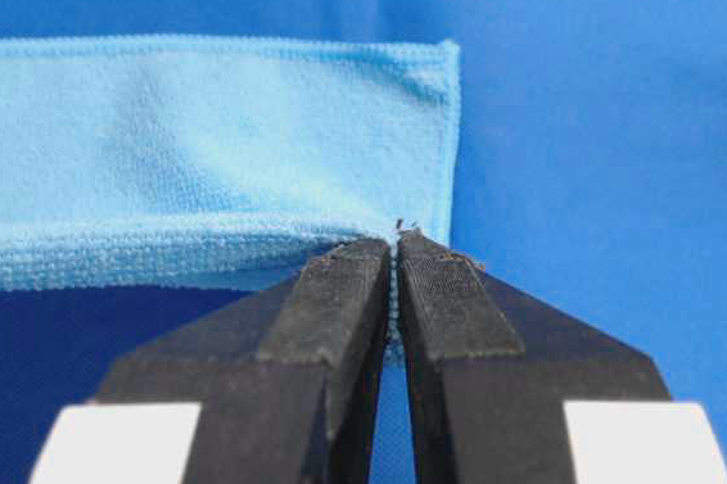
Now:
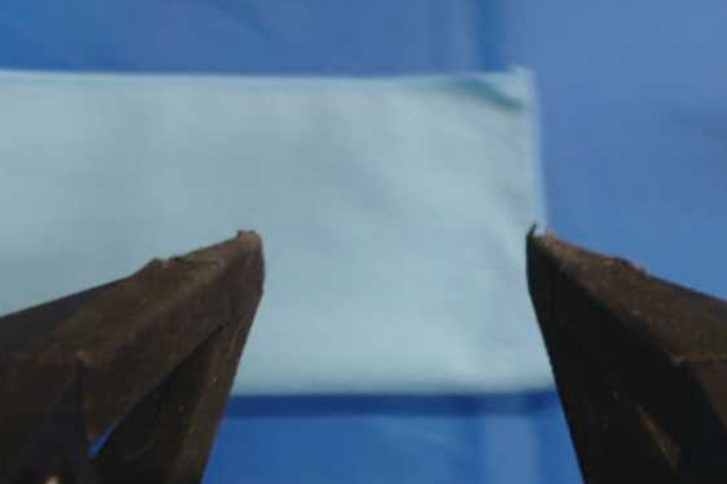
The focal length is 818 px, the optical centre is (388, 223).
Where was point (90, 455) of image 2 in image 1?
on the gripper
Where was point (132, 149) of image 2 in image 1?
out of view
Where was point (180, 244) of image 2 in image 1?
out of view
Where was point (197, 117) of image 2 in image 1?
out of view
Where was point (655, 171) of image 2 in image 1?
[606, 114]
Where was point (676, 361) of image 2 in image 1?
on the gripper
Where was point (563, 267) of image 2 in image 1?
on the gripper
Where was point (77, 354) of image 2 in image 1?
on the gripper
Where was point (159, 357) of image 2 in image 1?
on the gripper
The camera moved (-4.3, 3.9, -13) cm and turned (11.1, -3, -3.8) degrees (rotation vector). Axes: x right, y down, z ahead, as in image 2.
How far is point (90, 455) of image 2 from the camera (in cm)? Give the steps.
In image 1: it moves with the camera, so can't triangulate
Depth ≈ 9.2 cm
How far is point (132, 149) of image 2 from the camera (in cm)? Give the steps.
In image 1: out of view, so can't triangulate
Depth ≈ 34.5 cm
